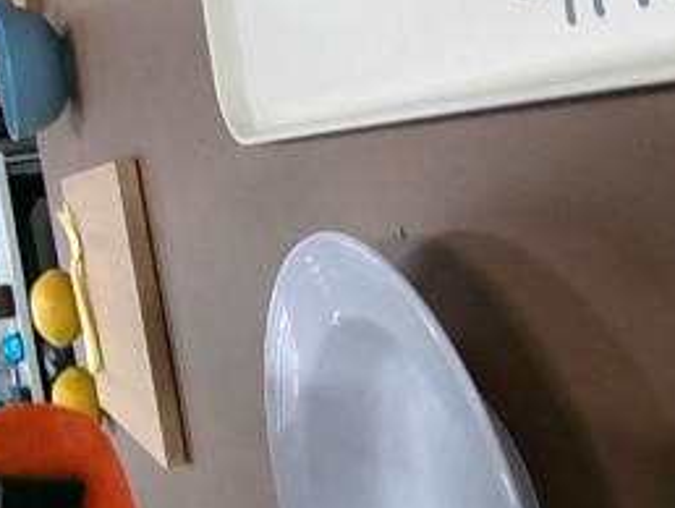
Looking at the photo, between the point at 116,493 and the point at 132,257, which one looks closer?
the point at 116,493

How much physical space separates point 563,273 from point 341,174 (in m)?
0.16

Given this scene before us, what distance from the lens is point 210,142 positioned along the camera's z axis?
60.1cm

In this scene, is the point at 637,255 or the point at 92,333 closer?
the point at 637,255

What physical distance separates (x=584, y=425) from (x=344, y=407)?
142 millimetres

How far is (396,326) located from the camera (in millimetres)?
321

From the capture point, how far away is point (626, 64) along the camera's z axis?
23.0cm

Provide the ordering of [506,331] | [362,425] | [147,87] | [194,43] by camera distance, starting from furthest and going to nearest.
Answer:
[147,87], [194,43], [362,425], [506,331]

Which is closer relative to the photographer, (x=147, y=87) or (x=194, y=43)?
(x=194, y=43)

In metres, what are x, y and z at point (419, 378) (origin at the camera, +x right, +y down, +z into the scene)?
(0.029, 0.043, 0.358)

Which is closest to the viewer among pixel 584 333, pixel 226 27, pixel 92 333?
pixel 584 333

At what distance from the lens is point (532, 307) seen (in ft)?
0.98

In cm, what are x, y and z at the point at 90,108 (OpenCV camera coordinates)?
(-22.0, -13.3, 95.9)

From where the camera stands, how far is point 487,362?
33.4 cm

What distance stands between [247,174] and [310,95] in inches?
5.02

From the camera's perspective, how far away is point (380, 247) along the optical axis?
0.40 meters

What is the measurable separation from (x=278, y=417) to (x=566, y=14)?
244mm

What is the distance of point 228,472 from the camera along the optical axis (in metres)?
0.70

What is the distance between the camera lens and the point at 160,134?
2.356 feet

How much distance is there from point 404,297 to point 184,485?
23.40 inches

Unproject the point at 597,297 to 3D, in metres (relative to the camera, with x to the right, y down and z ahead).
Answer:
(0.070, 0.012, 0.267)

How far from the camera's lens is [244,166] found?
54.7 centimetres

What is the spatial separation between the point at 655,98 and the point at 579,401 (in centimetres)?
9.7
